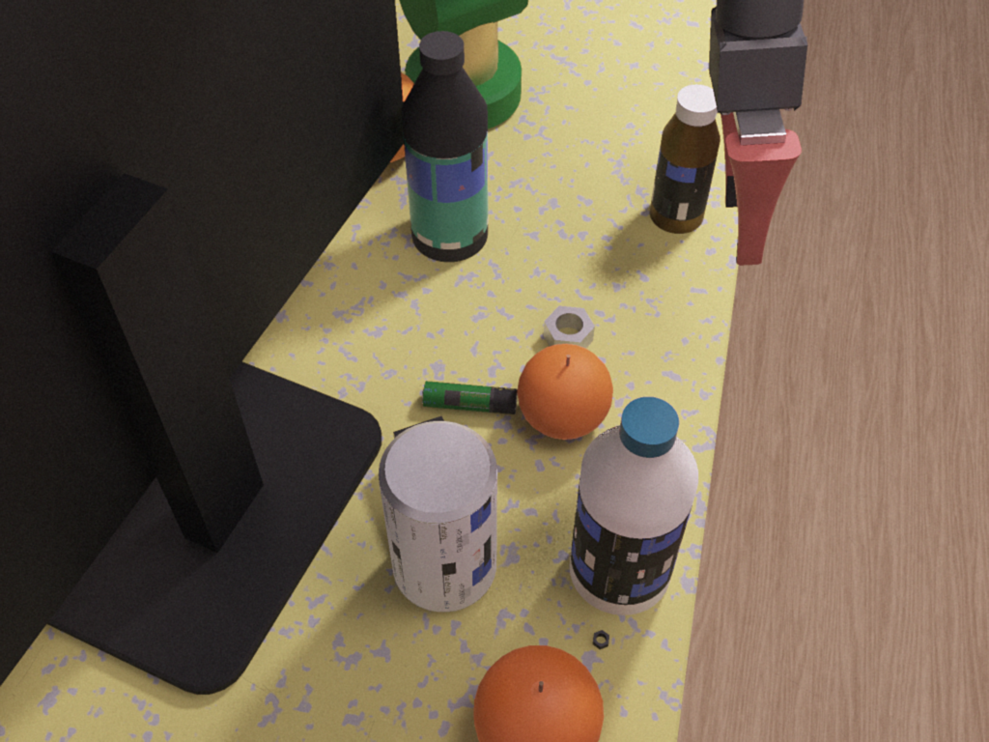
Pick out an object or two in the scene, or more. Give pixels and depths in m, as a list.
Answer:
- monitor [135, 322]: 0.533 m
- bottle [686, 162]: 0.827 m

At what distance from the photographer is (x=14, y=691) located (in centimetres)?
66.4

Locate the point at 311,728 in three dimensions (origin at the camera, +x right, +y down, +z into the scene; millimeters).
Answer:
(-107, 209, 651)

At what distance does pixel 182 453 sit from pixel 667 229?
1.442 feet

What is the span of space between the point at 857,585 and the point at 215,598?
3.633 feet

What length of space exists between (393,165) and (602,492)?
0.431m

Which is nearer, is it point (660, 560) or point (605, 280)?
point (660, 560)

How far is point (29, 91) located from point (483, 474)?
29.7cm

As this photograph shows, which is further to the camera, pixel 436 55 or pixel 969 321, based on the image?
pixel 969 321

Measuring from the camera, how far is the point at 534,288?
2.799 ft

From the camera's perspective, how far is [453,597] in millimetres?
675

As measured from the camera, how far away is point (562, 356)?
0.740m

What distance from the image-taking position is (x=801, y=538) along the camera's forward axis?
1594mm

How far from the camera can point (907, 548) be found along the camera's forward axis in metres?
1.585

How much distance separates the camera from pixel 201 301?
0.583 metres

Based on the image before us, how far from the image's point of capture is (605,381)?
74.0 cm

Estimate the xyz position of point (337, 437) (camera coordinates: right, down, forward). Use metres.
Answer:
(-0.107, 0.045, 0.760)

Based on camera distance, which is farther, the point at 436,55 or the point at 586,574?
the point at 436,55
